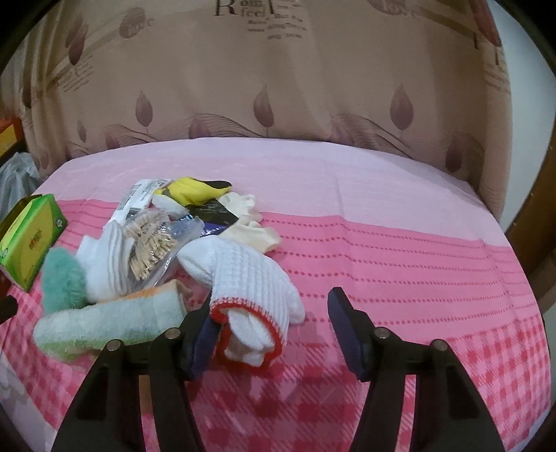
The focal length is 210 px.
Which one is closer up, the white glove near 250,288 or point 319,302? The white glove near 250,288.
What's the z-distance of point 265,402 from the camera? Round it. 4 in.
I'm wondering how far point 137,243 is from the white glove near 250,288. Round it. 4 in.
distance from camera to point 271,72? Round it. 11 in.
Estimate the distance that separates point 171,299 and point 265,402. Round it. 3 in.
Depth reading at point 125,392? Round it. 2 in.
